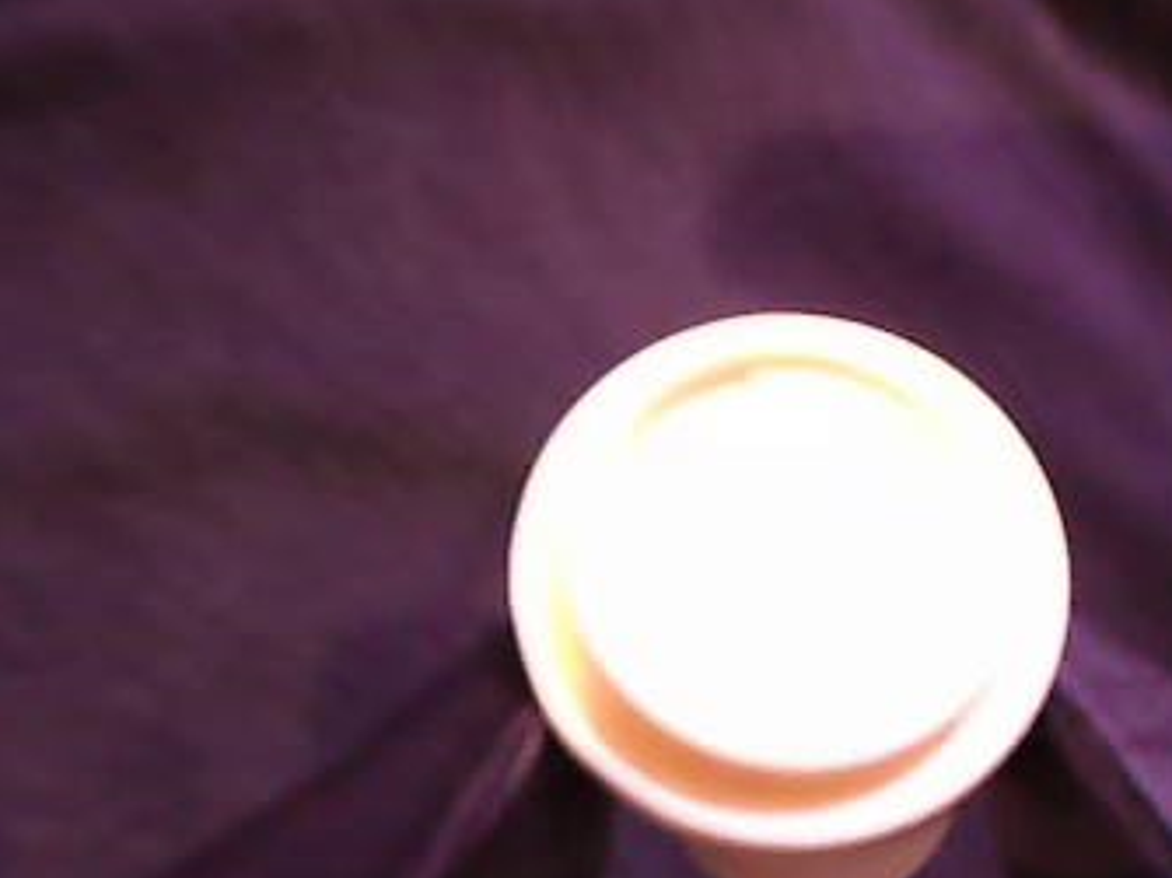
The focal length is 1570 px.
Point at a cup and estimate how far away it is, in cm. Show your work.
Pixel: (792, 547)
Endpoints: (615, 794), (965, 375)
Apparent size = √((965 − 615)² + (794 − 375)²) = 546 px
Physical size ≈ 3.5 cm
Distance = focal length × physical size / apparent size = 1570 × 3.5 / 546 = 10.1 cm
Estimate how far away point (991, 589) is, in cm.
10.0
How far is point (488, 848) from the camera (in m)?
0.089
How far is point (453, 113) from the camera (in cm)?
26.5
